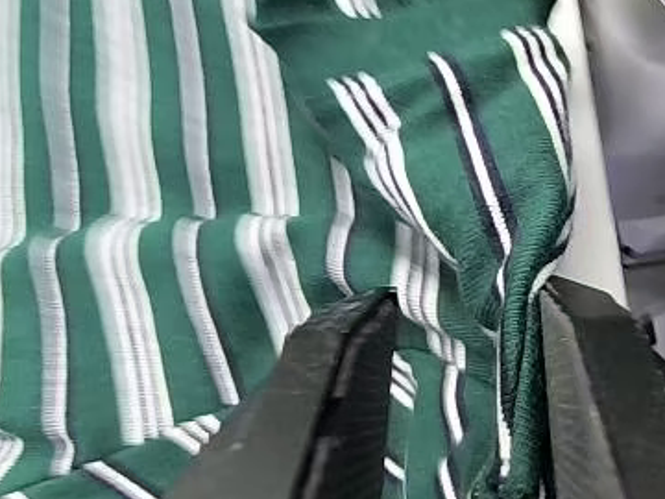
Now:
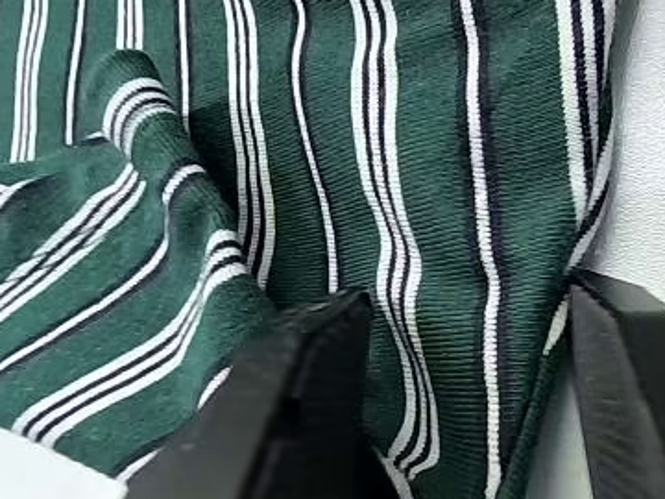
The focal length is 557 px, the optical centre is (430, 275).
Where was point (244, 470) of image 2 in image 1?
on the gripper
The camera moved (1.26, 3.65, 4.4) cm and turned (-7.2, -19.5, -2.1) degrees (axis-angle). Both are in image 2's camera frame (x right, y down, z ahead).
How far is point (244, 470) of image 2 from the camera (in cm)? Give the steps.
Same point in image 1: it moves with the camera, so can't triangulate
Estimated depth ≈ 5.9 cm
